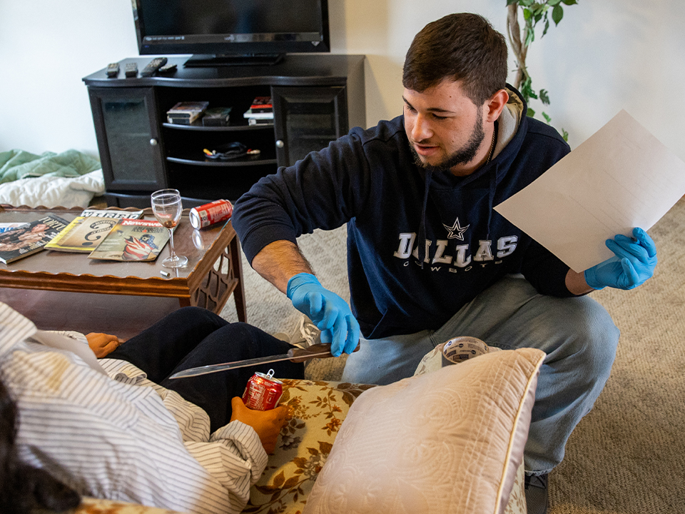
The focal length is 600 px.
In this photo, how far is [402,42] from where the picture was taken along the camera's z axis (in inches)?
110

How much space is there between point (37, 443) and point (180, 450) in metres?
0.17

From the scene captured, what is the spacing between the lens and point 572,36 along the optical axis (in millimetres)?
2644

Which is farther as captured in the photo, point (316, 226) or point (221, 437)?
point (316, 226)

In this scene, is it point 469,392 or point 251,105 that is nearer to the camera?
point 469,392

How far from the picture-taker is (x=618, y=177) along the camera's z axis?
1.06 metres

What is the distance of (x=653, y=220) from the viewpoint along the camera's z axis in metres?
1.09

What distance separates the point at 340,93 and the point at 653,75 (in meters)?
1.40

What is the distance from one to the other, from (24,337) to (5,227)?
134 cm

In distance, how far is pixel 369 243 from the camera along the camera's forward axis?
134 centimetres

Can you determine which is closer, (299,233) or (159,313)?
(299,233)

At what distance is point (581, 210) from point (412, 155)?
36 centimetres

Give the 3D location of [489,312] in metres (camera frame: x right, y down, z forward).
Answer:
(0.33, 0.12, 1.33)

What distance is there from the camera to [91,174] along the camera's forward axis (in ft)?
9.93

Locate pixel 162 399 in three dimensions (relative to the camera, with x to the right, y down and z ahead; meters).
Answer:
(-0.28, 0.22, 0.95)

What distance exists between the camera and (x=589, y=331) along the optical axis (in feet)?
3.81

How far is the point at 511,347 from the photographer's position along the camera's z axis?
4.22ft

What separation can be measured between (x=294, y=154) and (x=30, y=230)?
122 cm

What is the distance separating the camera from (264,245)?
3.87 feet

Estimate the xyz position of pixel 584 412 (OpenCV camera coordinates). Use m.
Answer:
(0.49, 0.32, 1.21)

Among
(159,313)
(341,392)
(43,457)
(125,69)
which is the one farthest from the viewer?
(125,69)

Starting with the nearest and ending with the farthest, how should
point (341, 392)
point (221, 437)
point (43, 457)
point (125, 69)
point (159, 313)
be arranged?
point (43, 457) → point (221, 437) → point (341, 392) → point (159, 313) → point (125, 69)

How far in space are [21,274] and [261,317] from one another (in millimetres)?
750
